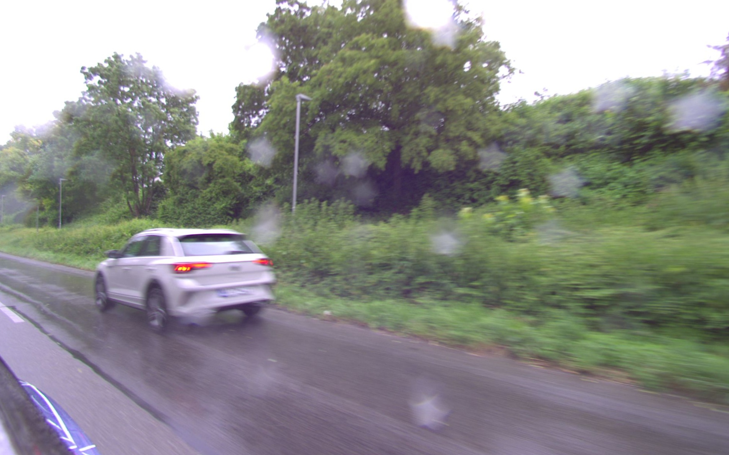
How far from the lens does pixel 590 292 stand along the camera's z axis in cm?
500

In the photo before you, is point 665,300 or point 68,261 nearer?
point 665,300

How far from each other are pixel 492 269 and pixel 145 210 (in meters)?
37.7

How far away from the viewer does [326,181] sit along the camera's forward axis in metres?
21.8

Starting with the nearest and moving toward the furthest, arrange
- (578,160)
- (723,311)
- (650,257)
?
(723,311) < (650,257) < (578,160)

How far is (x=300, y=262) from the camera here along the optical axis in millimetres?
5218

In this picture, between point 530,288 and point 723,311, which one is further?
point 530,288

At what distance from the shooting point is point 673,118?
10.8 meters

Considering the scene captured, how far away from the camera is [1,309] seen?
7.52 m

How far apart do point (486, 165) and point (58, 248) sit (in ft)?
77.9

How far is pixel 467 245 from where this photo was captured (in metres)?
6.14

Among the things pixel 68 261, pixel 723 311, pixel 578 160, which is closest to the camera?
pixel 723 311

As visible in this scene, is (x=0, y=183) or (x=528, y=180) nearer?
(x=528, y=180)

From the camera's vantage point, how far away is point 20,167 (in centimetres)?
5941

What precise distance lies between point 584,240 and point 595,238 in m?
0.30

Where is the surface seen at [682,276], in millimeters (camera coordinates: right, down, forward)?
(3705, 554, 4522)

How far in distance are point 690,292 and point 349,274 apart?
511 cm

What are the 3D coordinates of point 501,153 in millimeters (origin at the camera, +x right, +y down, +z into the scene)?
(5030, -2661, 14139)

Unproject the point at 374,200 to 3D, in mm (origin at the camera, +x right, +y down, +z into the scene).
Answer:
(446, -1200, 17718)

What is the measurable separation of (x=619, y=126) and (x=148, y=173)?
35676 millimetres

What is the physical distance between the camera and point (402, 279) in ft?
22.2

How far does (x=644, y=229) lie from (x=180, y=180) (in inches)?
1039

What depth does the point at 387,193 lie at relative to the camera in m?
18.9
